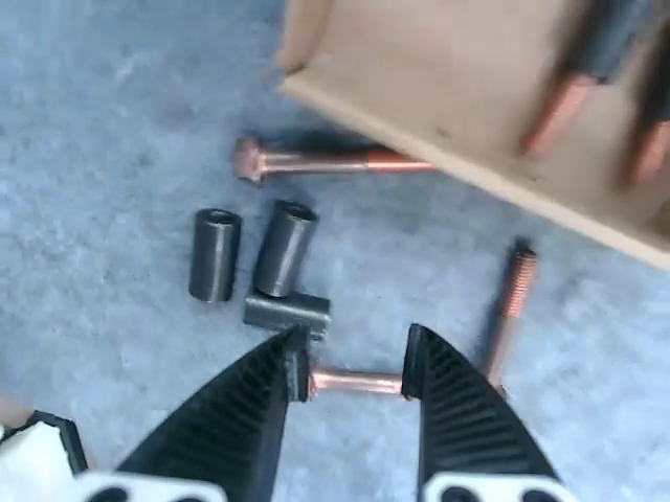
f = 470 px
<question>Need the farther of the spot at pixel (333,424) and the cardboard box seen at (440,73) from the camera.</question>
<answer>The spot at pixel (333,424), I'd say.</answer>
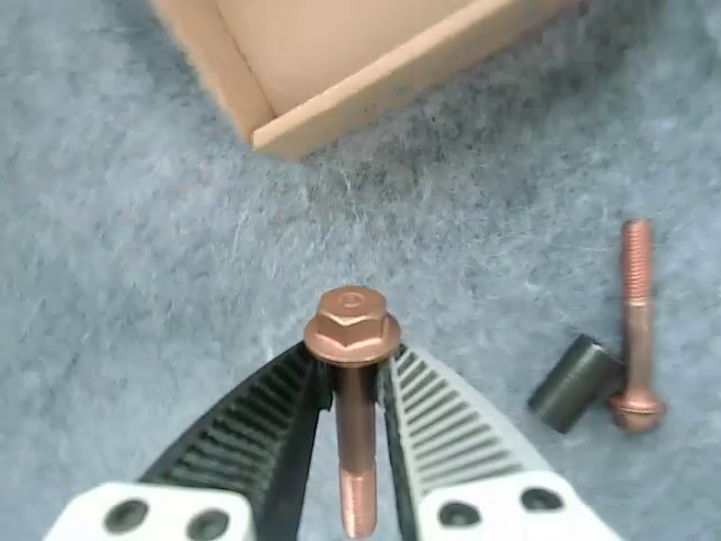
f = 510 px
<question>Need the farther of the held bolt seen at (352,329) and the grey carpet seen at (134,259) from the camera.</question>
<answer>The grey carpet, I'd say.</answer>
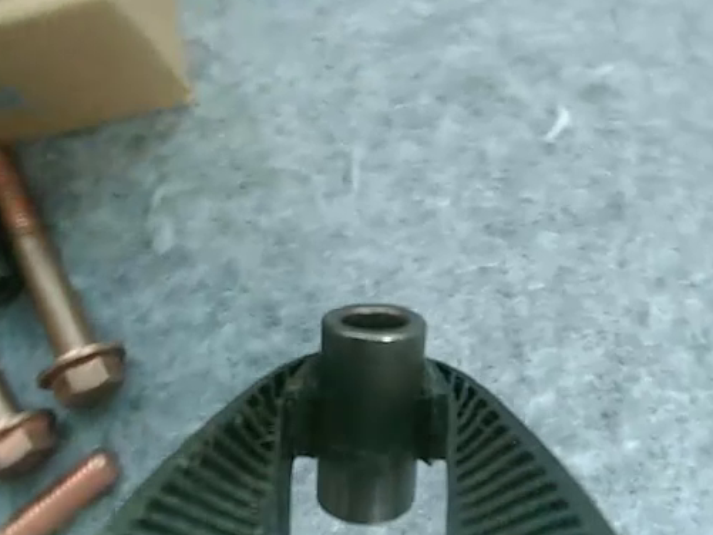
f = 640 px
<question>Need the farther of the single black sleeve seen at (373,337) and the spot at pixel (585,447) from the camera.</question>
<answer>The spot at pixel (585,447), I'd say.</answer>
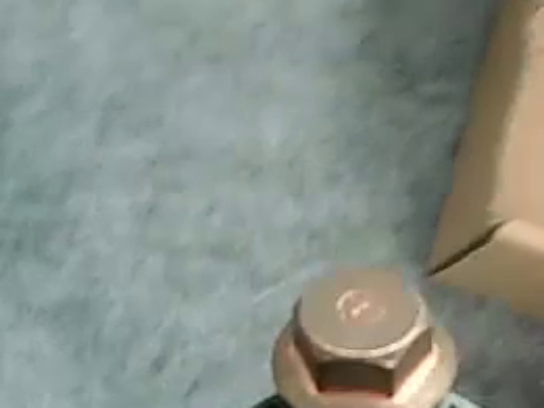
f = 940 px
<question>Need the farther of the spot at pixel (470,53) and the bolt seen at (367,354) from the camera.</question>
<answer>The spot at pixel (470,53), I'd say.</answer>
